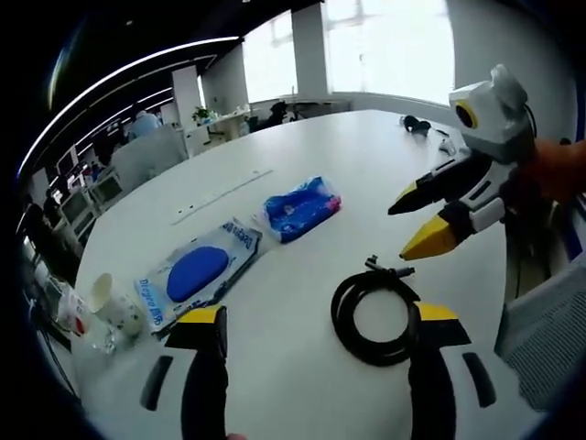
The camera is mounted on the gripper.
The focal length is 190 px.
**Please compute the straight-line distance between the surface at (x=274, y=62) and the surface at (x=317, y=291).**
4.02 meters

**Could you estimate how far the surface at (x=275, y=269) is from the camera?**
0.25 meters

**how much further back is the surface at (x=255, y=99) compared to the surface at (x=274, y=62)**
0.86 meters

